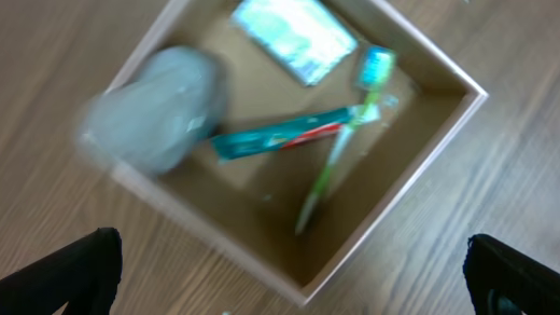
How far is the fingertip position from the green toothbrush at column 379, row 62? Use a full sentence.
The straight-line distance between the gripper tips and the green toothbrush at column 379, row 62 is 21.2 centimetres.
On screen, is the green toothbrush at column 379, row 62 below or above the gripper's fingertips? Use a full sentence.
The green toothbrush at column 379, row 62 appears above the gripper's fingertips in the photo.
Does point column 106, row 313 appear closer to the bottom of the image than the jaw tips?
Yes.
